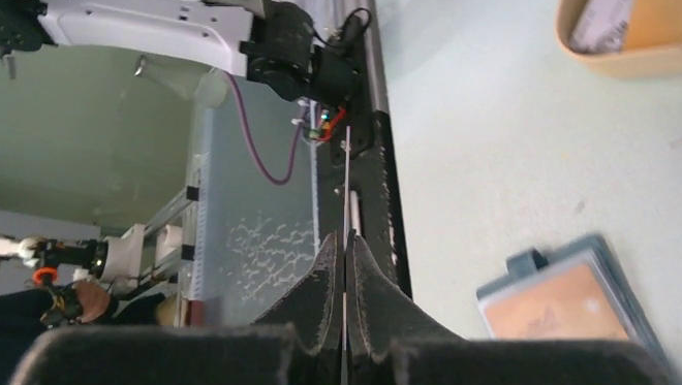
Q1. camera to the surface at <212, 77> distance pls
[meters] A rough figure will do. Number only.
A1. 0.90

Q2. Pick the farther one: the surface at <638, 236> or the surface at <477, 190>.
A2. surface at <477, 190>

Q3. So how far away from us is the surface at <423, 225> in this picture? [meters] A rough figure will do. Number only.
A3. 0.43

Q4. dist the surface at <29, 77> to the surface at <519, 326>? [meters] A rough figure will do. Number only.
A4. 1.56

